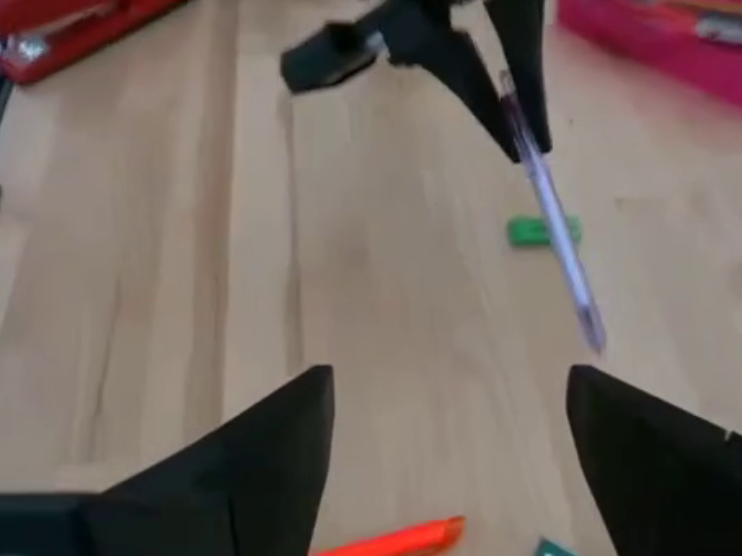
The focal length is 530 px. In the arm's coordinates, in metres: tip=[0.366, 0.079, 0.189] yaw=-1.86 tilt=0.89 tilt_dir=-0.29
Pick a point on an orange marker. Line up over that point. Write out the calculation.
Orange marker: at (416, 543)
Spot straight below the gripper: (420, 519)
Error right in the picture ≈ -0.003 m
Error up in the picture ≈ -0.012 m
Picture right, in the arm's axes = (cos(yaw), sin(yaw)) = (cos(-1.86), sin(-1.86)) = (-0.285, -0.958)
Picture up, in the arm's axes = (-sin(yaw), cos(yaw)) = (0.958, -0.285)
Move = error right × picture right + error up × picture up = -0.003 × (-0.285, -0.958) + (-0.012) × (0.958, -0.285) = (-0.011, 0.006) m
Target = tip + move = (0.366, 0.079) + (-0.011, 0.006) = (0.355, 0.085) m
Distance to move = √((-0.011)² + 0.006²) = 0.013 m
Already lined up (within 0.02 m)? 0.013 < 0.02, so yes
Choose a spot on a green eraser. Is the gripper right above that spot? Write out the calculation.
Green eraser: at (529, 232)
Spot straight below the gripper: (420, 519)
Error right in the picture ≈ 0.079 m
Error up in the picture ≈ 0.185 m
Picture right, in the arm's axes = (cos(yaw), sin(yaw)) = (cos(-1.86), sin(-1.86)) = (-0.285, -0.958)
Picture up, in the arm's axes = (-sin(yaw), cos(yaw)) = (0.958, -0.285)
Move = error right × picture right + error up × picture up = 0.079 × (-0.285, -0.958) + 0.185 × (0.958, -0.285) = (0.155, -0.128) m
Target = tip + move = (0.366, 0.079) + (0.155, -0.128) = (0.521, -0.049) m
Distance to move = √(0.155² + (-0.128)²) = 0.201 m
Lined up (within 0.02 m)? 0.201 ≥ 0.02, so no
